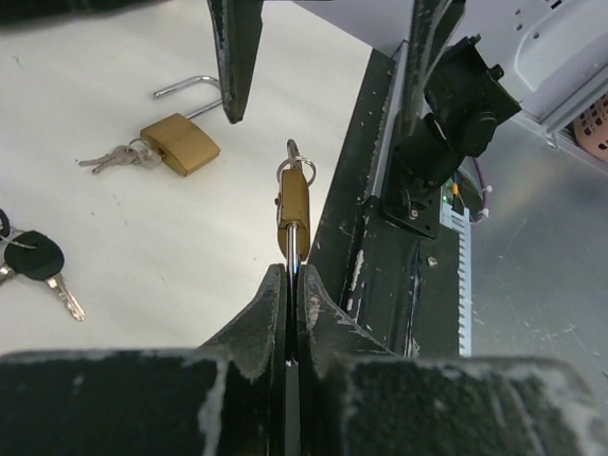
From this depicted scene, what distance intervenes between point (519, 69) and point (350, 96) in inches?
8.86

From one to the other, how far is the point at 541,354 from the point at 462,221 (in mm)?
160

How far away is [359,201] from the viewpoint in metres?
0.455

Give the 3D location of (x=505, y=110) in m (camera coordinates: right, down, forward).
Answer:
(0.186, -0.108, 0.377)

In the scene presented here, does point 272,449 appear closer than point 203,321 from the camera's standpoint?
Yes

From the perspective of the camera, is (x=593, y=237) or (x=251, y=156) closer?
(x=251, y=156)

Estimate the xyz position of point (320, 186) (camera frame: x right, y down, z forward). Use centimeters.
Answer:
(1.7, -4.3, 42.6)

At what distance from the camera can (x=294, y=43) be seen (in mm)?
554

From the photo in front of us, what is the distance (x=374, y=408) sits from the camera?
3.2 cm

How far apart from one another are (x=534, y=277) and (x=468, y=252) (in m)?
0.092

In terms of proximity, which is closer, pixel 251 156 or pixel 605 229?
pixel 251 156

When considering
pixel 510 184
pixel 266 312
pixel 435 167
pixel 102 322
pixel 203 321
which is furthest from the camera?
pixel 510 184

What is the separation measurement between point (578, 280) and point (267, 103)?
17.13 inches

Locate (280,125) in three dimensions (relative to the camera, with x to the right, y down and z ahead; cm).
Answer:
(-2.6, -11.3, 45.2)

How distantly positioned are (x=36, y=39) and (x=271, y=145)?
9.58 inches

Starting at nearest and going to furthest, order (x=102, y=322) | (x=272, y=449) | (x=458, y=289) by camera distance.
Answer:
(x=272, y=449) < (x=102, y=322) < (x=458, y=289)

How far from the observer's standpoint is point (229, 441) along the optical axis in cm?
4.0

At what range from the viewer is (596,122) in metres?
0.694

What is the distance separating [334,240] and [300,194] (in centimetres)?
25.6

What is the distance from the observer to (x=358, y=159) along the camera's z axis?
1.599ft

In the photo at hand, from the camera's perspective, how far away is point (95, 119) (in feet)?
1.178

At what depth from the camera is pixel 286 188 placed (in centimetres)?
15.8

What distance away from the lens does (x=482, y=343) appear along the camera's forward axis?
0.392 meters
